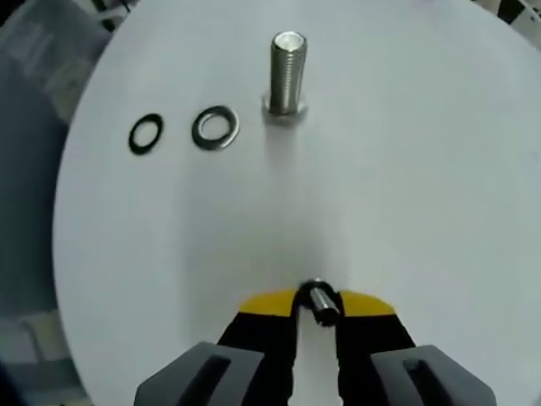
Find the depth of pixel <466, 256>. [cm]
Roughly 13.1 centimetres.
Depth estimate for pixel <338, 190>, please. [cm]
That's 14.6 centimetres.
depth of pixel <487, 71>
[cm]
17.3 centimetres from the camera.
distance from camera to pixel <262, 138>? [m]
Estimated at 0.155 metres.
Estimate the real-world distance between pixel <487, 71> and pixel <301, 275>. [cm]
35.4 centimetres or so.
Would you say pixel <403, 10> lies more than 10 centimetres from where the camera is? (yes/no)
Yes
